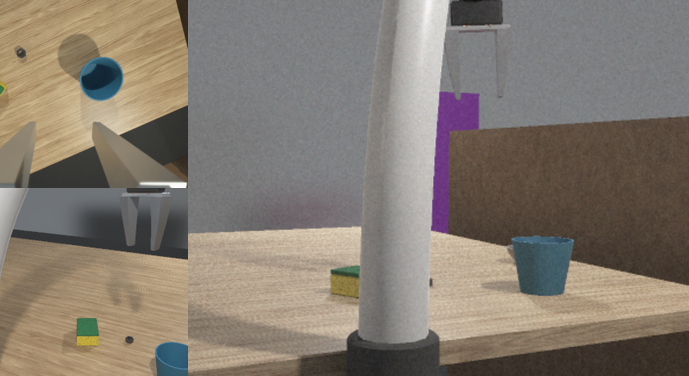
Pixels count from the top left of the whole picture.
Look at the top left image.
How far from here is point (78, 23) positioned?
1.362 ft

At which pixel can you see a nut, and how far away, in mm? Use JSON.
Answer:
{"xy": [18, 55], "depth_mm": 385}

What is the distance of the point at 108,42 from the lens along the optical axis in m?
0.443

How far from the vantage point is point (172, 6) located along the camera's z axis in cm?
46.4

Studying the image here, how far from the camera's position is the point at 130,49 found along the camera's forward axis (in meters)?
0.460

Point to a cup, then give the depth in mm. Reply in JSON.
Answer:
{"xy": [101, 78], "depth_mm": 453}

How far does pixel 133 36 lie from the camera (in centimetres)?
45.5

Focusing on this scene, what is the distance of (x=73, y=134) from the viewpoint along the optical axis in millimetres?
470

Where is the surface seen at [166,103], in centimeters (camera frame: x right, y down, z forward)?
(17.8, 2.5, 51.6)

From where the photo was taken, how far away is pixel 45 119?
442 millimetres

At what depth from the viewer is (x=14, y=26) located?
1.245 ft

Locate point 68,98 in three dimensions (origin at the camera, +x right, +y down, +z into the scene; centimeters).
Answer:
(-6.5, 1.0, 44.6)
